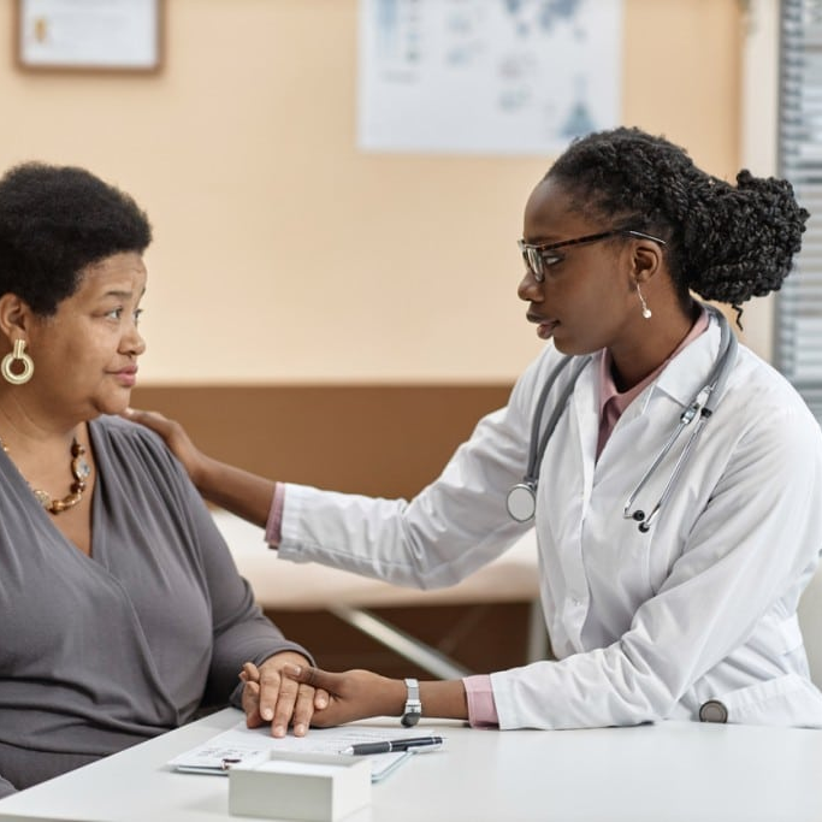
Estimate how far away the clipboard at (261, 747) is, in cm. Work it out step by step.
Edge pixels: (182, 753), (406, 759)
Physical size ≈ 25.7 cm
Apparent size = √((406 − 182)² + (759 − 753)²) = 224 px
Focal length ≈ 3330 px
Distance = focal length × physical size ÷ apparent size = 3330 × 25.7 ÷ 224 = 382.1 cm
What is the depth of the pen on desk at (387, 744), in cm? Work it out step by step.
Edge pixels: (344, 751), (443, 740)
Physical size ≈ 11.3 cm
Apparent size = √((443 − 344)² + (751 − 740)²) = 100 px
Distance = focal length × physical size ÷ apparent size = 3330 × 11.3 ÷ 100 = 376.3 cm
